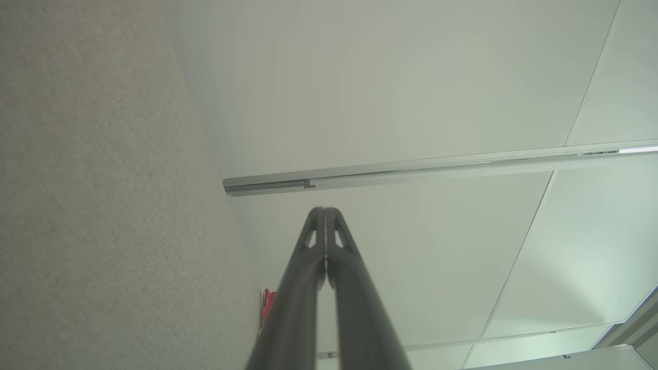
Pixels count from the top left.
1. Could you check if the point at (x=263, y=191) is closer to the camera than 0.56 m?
No.
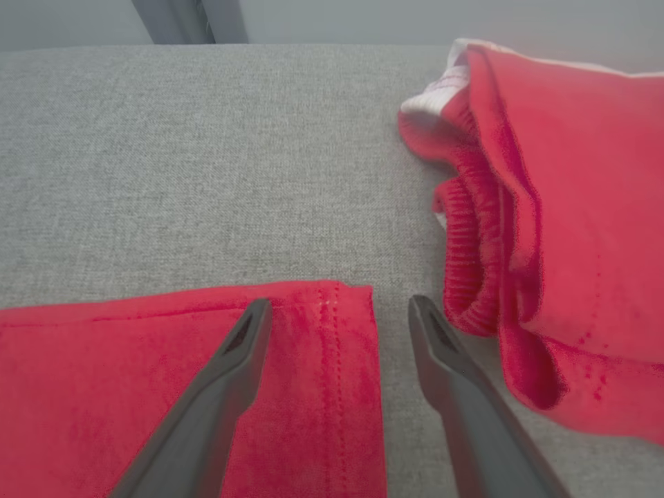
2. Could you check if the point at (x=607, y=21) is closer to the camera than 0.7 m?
Yes.
